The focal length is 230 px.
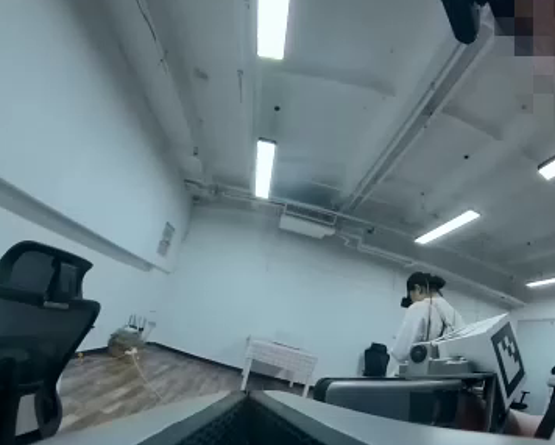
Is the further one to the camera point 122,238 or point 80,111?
point 122,238

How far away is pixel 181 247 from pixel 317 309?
108.87 inches

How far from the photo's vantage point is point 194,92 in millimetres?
2515

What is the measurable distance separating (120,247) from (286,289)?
2766 millimetres

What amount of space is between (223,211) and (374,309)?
3399 mm

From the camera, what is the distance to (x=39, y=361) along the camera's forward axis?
458 mm

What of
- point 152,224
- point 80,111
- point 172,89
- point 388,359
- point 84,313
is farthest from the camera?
point 388,359

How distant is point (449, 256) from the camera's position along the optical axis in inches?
167.53

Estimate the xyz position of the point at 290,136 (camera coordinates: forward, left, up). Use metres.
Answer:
(3.077, -0.181, 1.104)

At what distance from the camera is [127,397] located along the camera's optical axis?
1.494 meters

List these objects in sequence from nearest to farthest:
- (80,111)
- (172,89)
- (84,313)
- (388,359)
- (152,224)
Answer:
1. (84,313)
2. (80,111)
3. (172,89)
4. (152,224)
5. (388,359)

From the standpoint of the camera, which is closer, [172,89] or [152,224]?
[172,89]

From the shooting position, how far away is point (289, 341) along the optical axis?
372.3cm

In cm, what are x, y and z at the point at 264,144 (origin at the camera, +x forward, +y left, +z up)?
(246.1, 12.4, 80.8)

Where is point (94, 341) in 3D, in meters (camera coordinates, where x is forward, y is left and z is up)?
(2.098, 2.239, -1.373)

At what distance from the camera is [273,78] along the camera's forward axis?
2.353 metres

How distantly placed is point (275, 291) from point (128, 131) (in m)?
3.249

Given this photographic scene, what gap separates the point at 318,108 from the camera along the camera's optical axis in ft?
8.603

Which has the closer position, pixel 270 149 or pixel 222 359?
pixel 270 149

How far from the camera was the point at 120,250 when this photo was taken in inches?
98.14

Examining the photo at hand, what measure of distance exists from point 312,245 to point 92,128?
3.746 meters

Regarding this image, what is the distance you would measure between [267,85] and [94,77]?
1639mm

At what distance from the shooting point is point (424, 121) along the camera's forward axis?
229.2 cm
